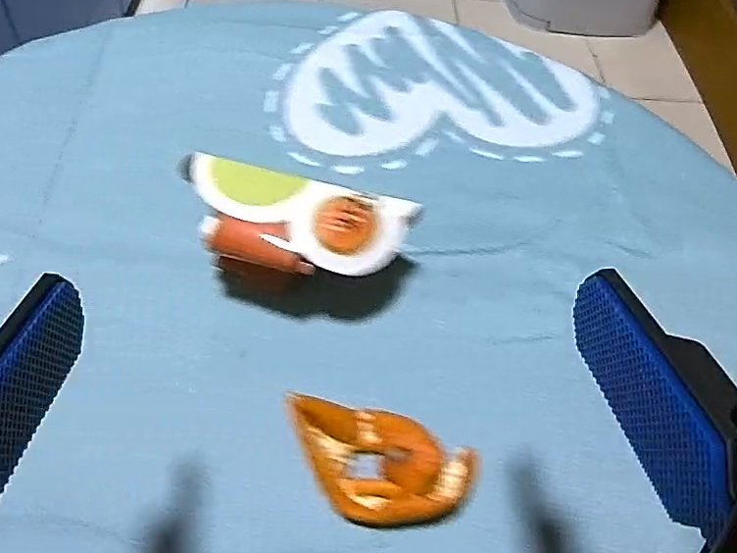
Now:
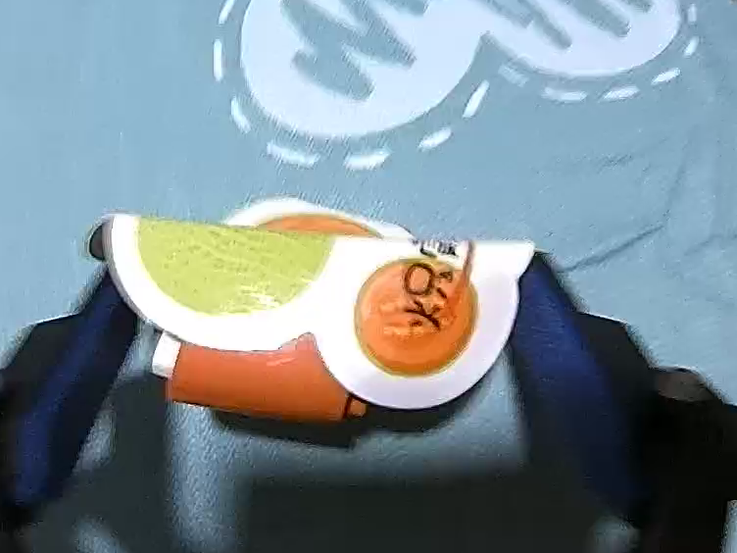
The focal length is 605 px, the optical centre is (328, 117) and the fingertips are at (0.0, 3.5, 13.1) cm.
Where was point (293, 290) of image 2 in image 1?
[283, 198]
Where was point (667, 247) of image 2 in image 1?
[534, 255]
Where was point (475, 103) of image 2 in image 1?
[426, 149]
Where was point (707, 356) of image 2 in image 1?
[545, 324]
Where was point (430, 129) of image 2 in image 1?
[392, 159]
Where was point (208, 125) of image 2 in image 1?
[254, 135]
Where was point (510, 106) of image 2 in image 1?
[449, 154]
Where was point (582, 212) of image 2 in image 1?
[478, 222]
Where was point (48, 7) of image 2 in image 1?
[164, 52]
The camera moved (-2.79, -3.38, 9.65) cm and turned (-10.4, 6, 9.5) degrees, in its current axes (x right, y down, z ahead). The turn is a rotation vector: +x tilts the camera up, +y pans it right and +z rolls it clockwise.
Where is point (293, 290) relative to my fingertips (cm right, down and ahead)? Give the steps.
Match in image 1: (283, 198)
Lens distortion: small
Corrected for the turn = (283, 198) rotated by (10.4, -6, -9.5) degrees = (224, 100)
Disparity in y = 100 - 290 = -190 px
Pixels from centre = 100 - 117 = -17 px
Depth = (focal length * move down - pixels from centre * move ahead) / disparity = (605 * (-3.38) - (-17) * 9.65) / (-190) = (-2044.9 - (-164.05)) / (-190) = -1880.85 / (-190) = 9.9 cm
Right of the camera = (x - centre x) * depth / focal length = (293 - 328) * 9.9 / 605 = -0.6 cm
Down from the camera = (y - centre y) * depth / focal length = (290 - 117) * 9.9 / 605 = 2.8 cm
Offset = (right, down, depth) - fingertips = (-0.6, 2.8, 9.9) - (0.0, 3.5, 13.1) = (-0.6, -0.7, -3.2) cm
Between the fingers? maybe
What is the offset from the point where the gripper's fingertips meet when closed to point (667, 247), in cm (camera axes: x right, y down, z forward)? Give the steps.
Match in image 1: (534, 255)
Lens distortion: too large to triangulate
Depth: about 13.8 cm
Right of the camera: about 8.9 cm
Down from the camera: about 3.4 cm
Offset = (right, down, depth) - fingertips = (8.9, 3.4, 13.8) - (0.0, 3.5, 13.1) = (8.9, -0.1, 0.7) cm
Between the fingers? no
